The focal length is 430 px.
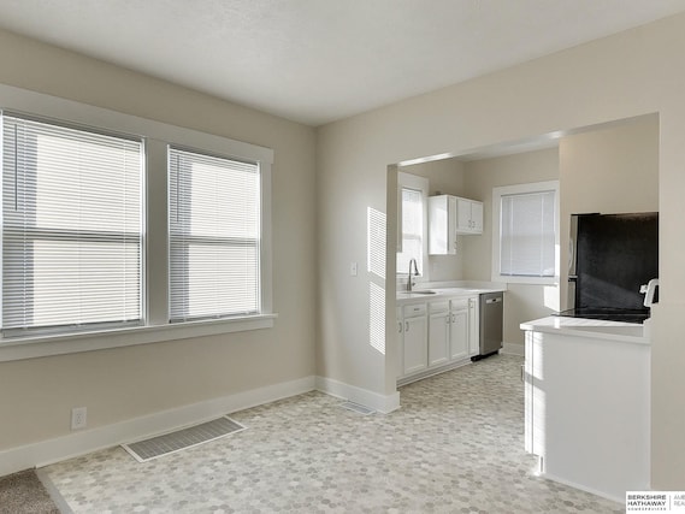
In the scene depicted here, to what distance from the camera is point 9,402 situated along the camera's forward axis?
244cm

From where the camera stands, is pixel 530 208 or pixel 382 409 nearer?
pixel 382 409

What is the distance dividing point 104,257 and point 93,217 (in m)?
0.27

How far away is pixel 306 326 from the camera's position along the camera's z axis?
4181 mm

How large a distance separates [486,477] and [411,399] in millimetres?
1443

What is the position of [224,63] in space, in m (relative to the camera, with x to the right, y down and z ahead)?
(-0.78, -1.28, 2.82)

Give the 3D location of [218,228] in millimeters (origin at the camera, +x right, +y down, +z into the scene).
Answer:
(-1019, -237, 3497)

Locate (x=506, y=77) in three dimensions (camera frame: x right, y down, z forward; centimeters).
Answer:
(109, -120, 292)

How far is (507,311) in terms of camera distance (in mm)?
5860

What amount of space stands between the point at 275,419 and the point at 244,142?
2.29 metres

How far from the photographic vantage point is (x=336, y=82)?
3160 millimetres

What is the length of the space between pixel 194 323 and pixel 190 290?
25cm

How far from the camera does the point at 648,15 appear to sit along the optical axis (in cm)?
230

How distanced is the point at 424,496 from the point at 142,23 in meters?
3.00

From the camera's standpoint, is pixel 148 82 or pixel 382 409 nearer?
pixel 148 82

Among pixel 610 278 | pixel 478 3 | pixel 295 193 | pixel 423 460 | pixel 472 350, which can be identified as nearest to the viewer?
pixel 478 3

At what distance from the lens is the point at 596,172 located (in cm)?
364

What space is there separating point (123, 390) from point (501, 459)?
2545 millimetres

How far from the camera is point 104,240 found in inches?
112

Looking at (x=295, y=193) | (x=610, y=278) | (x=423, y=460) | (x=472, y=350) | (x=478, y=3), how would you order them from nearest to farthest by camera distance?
(x=478, y=3)
(x=423, y=460)
(x=610, y=278)
(x=295, y=193)
(x=472, y=350)

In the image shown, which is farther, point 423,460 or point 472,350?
point 472,350

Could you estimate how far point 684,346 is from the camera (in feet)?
7.07

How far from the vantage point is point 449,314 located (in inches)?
193
